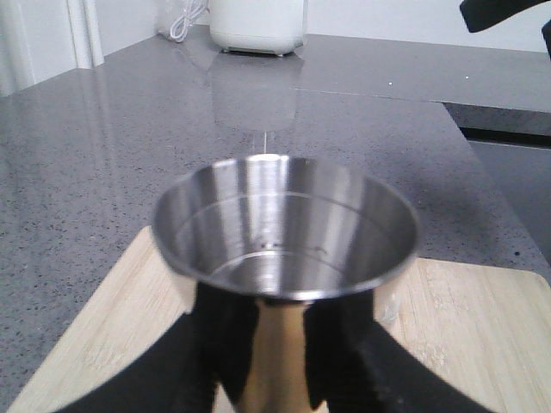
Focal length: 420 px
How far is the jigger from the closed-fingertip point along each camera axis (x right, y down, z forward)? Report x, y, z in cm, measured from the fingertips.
(0.5, -2.0, -1.8)
